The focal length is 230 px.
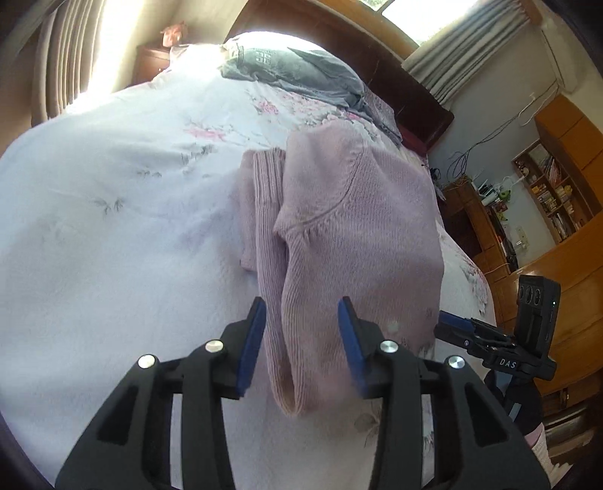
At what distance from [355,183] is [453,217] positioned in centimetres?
244.3

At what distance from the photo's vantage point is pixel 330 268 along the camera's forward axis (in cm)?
15.9

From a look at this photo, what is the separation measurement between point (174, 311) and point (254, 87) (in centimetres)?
85.0

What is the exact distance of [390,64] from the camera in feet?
3.753

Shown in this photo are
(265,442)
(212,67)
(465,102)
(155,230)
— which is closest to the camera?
(265,442)

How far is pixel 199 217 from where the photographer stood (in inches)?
8.45

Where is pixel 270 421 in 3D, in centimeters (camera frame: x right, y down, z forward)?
(-2.6, 13.5, 14.2)

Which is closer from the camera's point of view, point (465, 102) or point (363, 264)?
point (363, 264)

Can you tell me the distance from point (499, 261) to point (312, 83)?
2.000 metres

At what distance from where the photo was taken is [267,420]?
5.57 inches

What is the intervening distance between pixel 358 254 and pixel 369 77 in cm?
166.6

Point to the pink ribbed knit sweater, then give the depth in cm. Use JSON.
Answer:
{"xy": [354, 210], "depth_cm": 18.6}

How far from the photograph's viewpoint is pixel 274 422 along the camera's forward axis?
0.142 metres

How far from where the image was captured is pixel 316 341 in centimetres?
14.7

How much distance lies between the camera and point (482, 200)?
71.20 inches

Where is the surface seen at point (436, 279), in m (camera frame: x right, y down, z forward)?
(0.131, 0.031, 0.199)

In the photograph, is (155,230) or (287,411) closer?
(287,411)

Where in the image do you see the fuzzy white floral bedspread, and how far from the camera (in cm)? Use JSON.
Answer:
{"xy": [124, 210], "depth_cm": 18.2}

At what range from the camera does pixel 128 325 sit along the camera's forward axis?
0.134 meters
